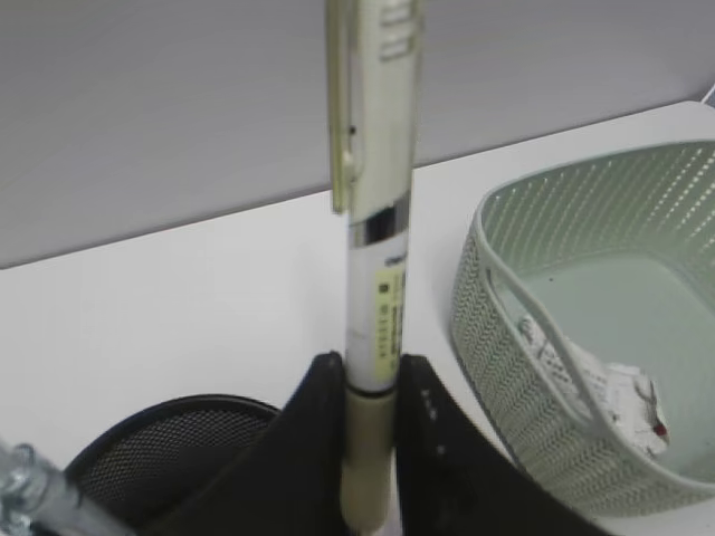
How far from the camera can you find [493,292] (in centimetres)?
23.9

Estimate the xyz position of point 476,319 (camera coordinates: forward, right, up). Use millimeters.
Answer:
(260, 56, -34)

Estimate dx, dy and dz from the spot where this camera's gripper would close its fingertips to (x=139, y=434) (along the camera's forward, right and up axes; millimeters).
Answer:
(31, -62, -16)

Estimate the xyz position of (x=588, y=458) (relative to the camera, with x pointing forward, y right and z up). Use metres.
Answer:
(0.209, 0.087, -0.079)

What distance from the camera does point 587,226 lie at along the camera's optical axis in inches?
13.04

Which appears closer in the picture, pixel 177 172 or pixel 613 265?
pixel 177 172

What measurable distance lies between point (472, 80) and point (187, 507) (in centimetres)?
33.5

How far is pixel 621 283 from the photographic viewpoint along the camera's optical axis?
13.74 inches

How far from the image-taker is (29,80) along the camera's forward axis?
228 millimetres

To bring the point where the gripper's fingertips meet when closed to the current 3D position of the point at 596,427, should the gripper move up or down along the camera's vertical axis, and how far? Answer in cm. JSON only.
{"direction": "down", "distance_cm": 2.8}

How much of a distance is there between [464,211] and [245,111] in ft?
0.531

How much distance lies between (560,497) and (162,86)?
10.30 inches

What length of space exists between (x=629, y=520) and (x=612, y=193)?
0.171 metres

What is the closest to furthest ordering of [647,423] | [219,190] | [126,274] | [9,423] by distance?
[9,423] → [647,423] → [126,274] → [219,190]

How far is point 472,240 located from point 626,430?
11.8 centimetres

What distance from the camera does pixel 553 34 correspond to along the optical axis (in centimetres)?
35.8

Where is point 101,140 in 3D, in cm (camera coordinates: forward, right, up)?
(26.5, -12.3, 5.1)

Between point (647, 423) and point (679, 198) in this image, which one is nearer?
point (647, 423)

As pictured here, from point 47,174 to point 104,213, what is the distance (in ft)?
0.131

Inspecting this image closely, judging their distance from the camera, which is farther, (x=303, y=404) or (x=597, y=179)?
(x=597, y=179)

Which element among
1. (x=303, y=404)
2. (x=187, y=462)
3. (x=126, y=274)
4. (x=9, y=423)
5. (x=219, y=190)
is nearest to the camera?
(x=303, y=404)

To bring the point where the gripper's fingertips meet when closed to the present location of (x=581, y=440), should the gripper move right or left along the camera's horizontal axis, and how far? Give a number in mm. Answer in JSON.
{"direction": "right", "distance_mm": 81}

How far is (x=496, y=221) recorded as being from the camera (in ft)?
0.919

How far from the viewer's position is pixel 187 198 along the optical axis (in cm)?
32.1

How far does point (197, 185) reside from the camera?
317mm

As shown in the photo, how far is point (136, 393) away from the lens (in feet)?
0.841

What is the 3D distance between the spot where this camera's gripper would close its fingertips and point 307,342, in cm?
17.2
